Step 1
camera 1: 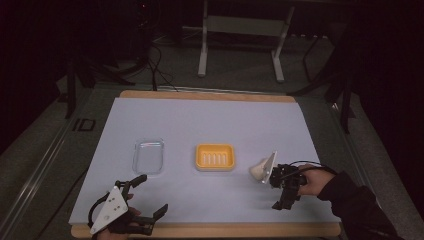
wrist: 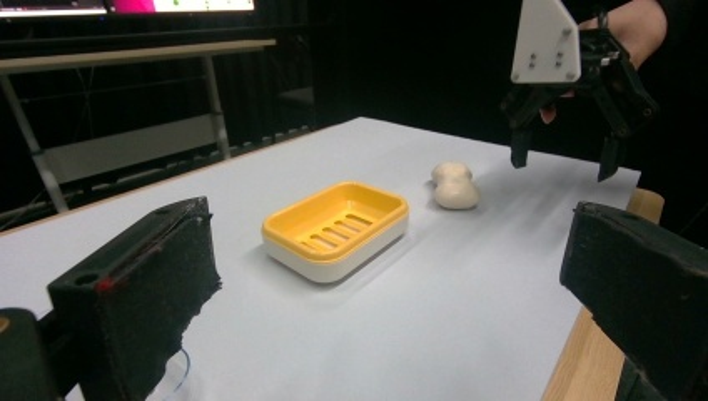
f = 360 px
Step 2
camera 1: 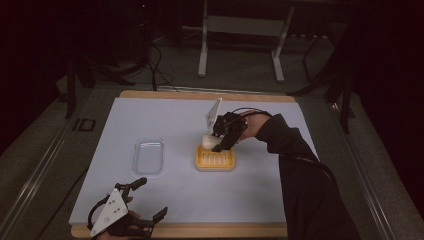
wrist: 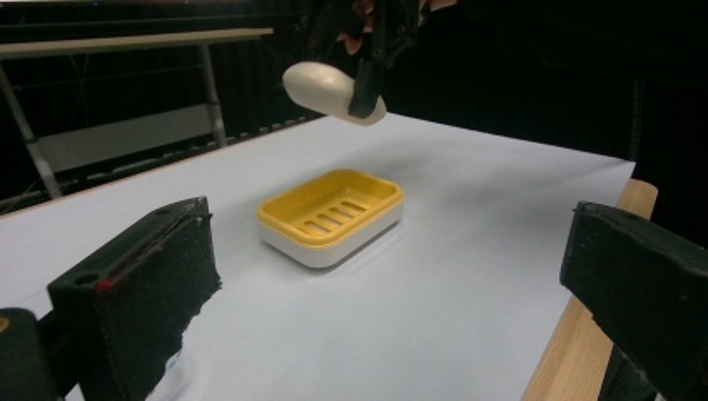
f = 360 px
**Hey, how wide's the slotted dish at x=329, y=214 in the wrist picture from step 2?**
roughly 13.6 cm

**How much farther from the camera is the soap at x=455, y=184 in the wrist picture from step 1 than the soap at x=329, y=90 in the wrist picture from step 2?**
16.5 cm

